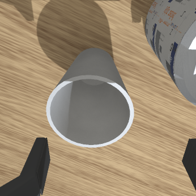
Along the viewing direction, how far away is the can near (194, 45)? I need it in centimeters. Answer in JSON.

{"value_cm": 11.7}

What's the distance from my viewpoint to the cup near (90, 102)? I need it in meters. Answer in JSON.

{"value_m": 0.222}

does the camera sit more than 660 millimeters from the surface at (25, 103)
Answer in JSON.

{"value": false}

